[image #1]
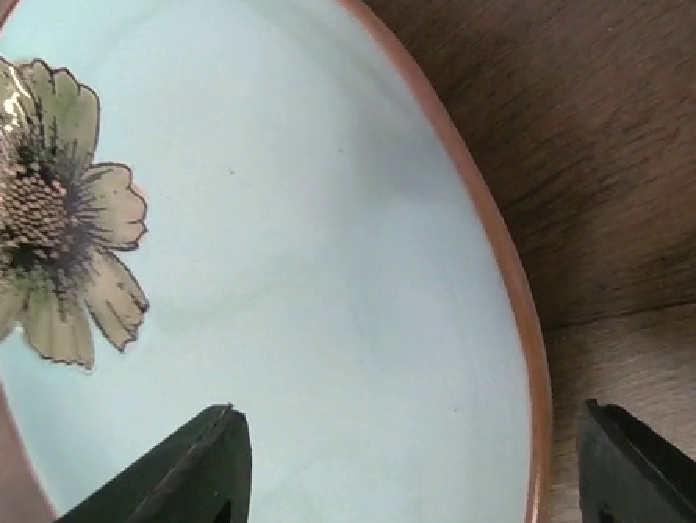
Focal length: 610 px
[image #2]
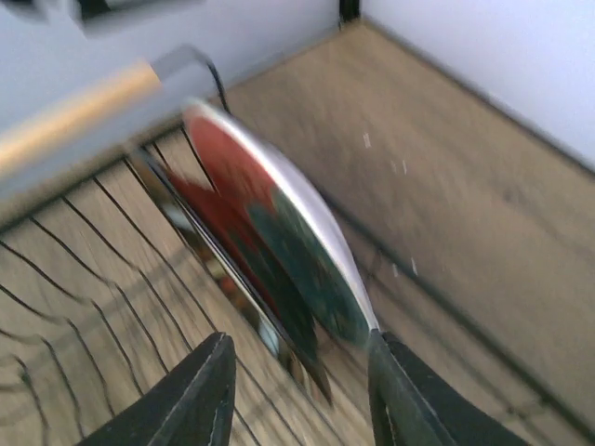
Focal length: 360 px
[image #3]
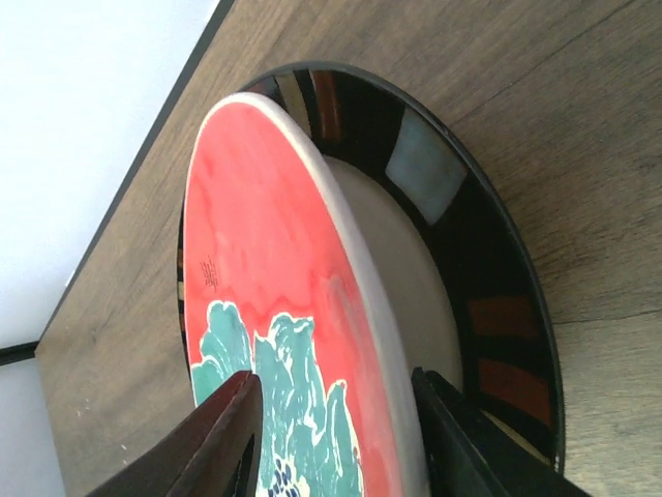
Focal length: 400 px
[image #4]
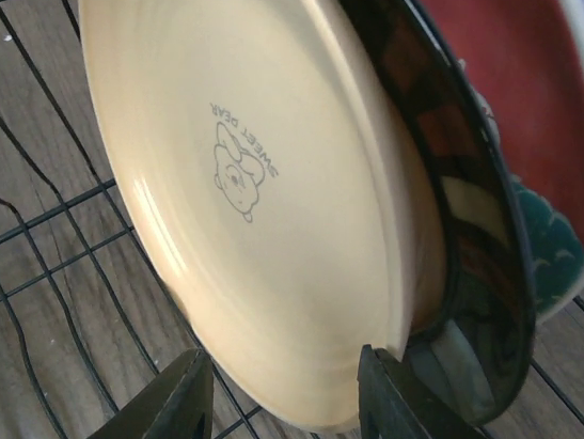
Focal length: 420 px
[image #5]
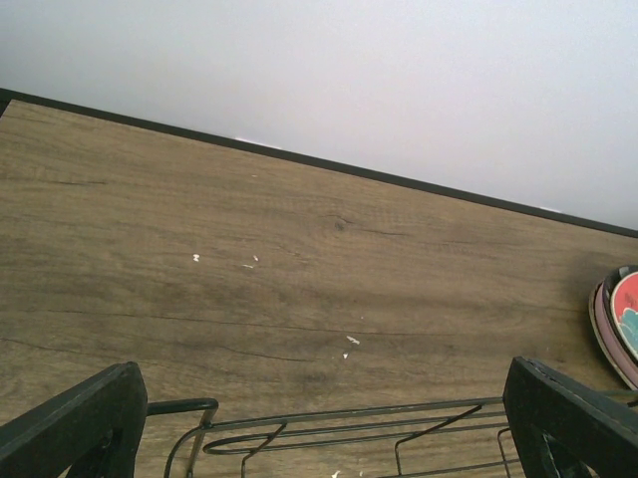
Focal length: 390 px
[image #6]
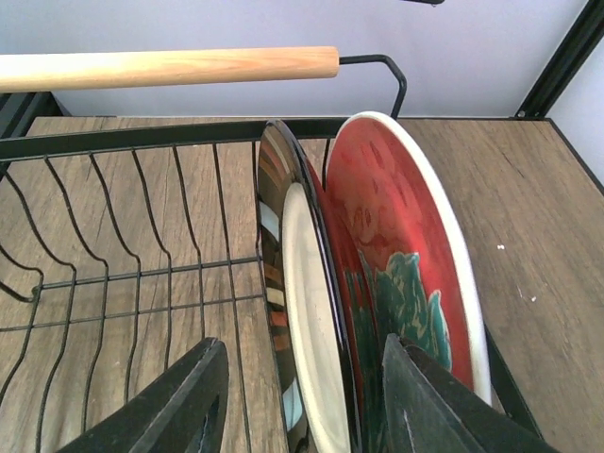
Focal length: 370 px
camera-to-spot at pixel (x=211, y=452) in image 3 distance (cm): 6.3
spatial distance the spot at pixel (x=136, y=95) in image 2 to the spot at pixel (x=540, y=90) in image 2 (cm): 46.4
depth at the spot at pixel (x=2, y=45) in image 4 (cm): 33.8
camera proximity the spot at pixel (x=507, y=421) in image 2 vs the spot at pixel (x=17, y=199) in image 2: spot at pixel (x=507, y=421) in image 2
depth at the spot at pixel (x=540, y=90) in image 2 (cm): 44.6
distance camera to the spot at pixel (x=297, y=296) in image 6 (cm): 26.1
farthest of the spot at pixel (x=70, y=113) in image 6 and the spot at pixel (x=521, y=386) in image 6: spot at pixel (x=70, y=113) in image 6
